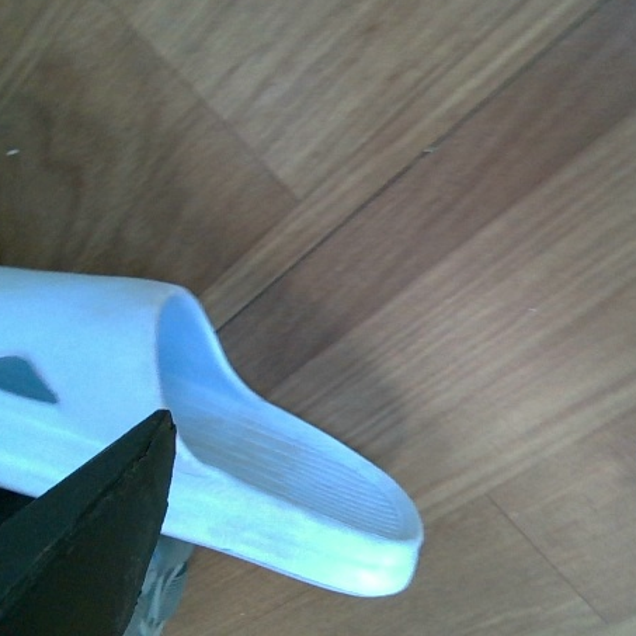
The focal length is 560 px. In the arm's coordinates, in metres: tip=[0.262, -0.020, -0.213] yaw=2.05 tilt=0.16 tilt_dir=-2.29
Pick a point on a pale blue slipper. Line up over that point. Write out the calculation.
Pale blue slipper: pixel (40, 365)
Going straight down, the gripper lands at: (402, 245)
Gap right in the image ≈ -0.109 m
Gap up in the image ≈ -0.022 m
Image right, in the arm's axes = (cos(yaw), sin(yaw)) = (cos(2.05), sin(2.05)) = (-0.461, 0.887)
Image up, in the arm's axes = (-sin(yaw), cos(yaw)) = (-0.887, -0.461)
Move = gap right × image right + gap up × image up = -0.109 × (-0.461, 0.887) + (-0.022) × (-0.887, -0.461) = (0.070, -0.087) m
Goal = tip + move = (0.262, -0.020) + (0.070, -0.087) = (0.332, -0.107) m
Distance to move = √(0.070² + (-0.087)²) = 0.112 m
Lined up already (within 0.02 m)? 0.112 ≥ 0.02, so no
